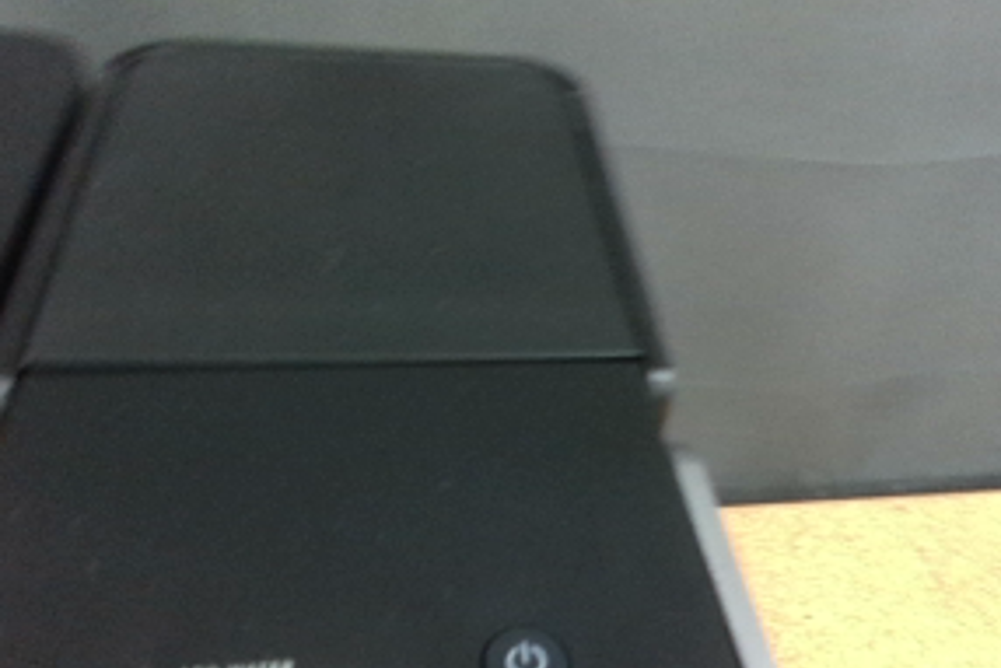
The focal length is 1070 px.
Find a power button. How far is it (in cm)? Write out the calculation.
Location: (526, 662)
Edge pixels: (484, 666), (568, 666)
Apparent size = 568 - 484 = 84 px
Physical size ≈ 1.2 cm
Depth = focal length × physical size / apparent size = 1070 × 1.2 / 84 = 15.3 cm
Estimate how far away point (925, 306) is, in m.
0.570
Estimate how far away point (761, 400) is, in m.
0.585
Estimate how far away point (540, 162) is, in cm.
25.2
